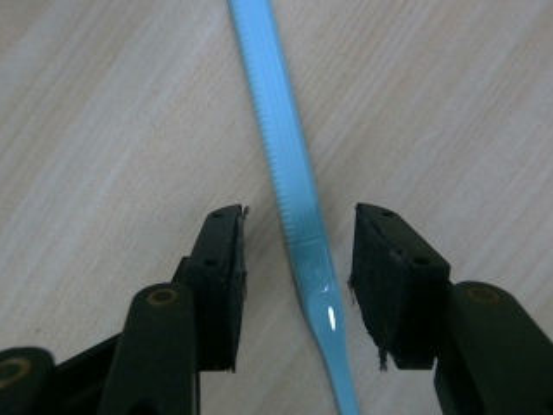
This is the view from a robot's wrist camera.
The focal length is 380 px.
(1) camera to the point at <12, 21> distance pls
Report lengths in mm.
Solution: 114 mm
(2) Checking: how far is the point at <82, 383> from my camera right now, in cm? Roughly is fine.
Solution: 6 cm
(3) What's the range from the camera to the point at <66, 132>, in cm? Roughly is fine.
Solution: 12 cm
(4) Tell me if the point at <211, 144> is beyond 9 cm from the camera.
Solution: yes
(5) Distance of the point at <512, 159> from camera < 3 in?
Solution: no
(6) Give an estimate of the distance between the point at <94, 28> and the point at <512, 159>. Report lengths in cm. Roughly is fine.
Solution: 14 cm
